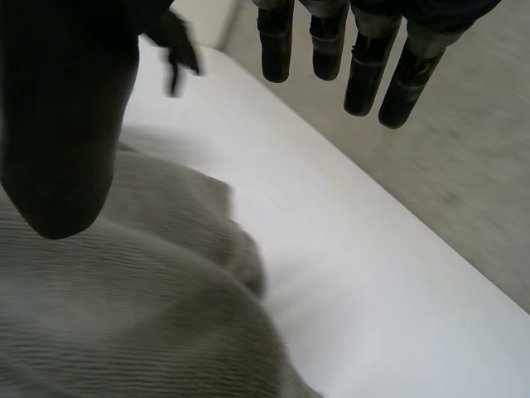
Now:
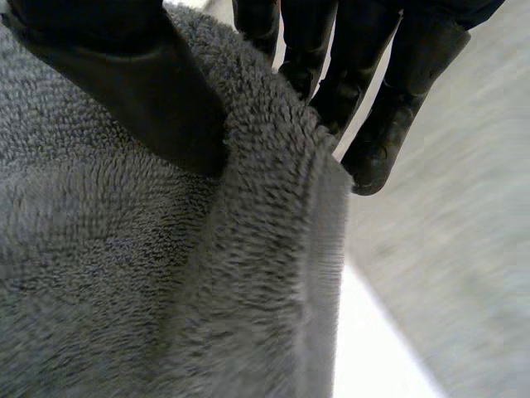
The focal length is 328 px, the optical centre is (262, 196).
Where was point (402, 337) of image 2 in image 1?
[485, 276]
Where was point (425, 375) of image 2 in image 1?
[517, 307]
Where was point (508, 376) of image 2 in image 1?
out of view
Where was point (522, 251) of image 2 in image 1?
out of view
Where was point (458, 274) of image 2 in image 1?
out of view
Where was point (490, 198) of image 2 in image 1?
out of view
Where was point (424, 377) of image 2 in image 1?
[516, 309]
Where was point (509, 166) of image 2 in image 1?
out of view
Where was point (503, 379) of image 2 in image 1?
out of view
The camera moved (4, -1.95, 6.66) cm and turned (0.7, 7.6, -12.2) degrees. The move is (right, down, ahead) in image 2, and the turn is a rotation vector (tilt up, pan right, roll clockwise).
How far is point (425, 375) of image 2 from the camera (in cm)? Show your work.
Match in image 1: (517, 307)
Lens distortion: small
Corrected for the turn = (517, 307) rotated by (-0.7, -7.6, 12.2) degrees = (428, 345)
Parallax in y = 345 - 375 = -30 px
Pixels from centre = 345 - 196 = 149 px
Depth = (focal length · move down - pixels from centre · move ahead) / parallax = (328 · (-1.95) - 149 · 6.66) / (-30) = (-639.6 - 992.34) / (-30) = -1631.94 / (-30) = 54.4 cm
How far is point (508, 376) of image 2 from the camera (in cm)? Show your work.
Match in image 1: out of view, so can't triangulate
Estimated depth ≈ 49.4 cm
